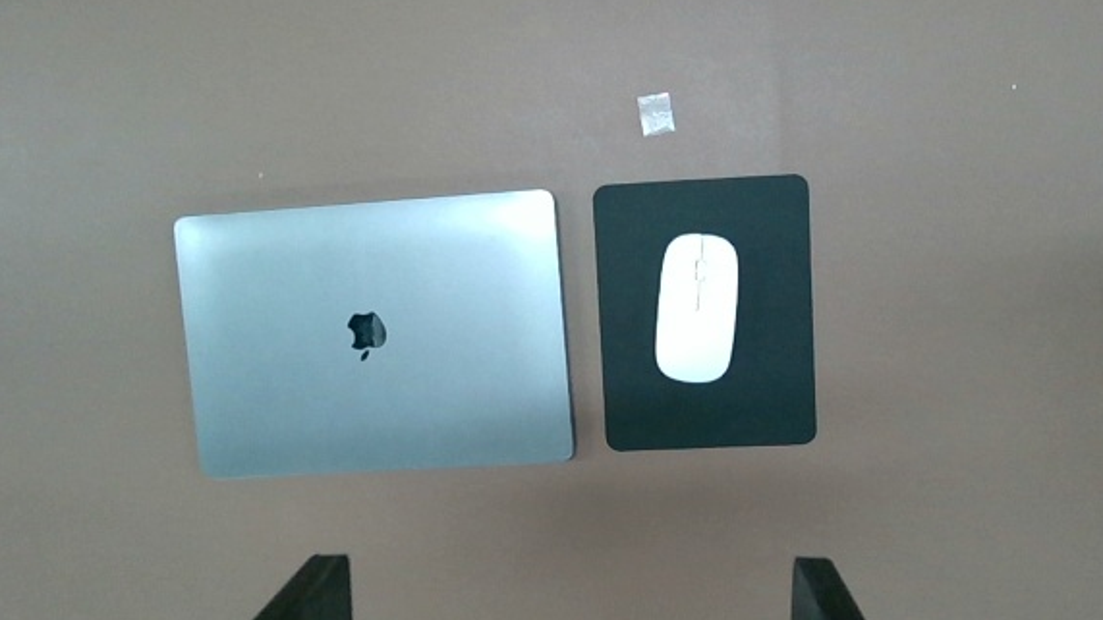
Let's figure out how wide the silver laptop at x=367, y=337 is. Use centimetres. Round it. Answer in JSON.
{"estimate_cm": 21}
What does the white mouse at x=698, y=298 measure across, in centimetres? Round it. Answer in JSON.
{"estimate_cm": 6}
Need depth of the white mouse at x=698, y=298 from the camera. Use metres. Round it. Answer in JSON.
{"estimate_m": 0.56}
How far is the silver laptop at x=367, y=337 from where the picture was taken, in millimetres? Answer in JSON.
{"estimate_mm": 579}
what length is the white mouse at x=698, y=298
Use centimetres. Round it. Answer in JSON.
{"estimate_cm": 11}
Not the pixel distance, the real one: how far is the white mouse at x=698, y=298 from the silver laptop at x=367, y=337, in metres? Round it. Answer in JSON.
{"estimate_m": 0.26}
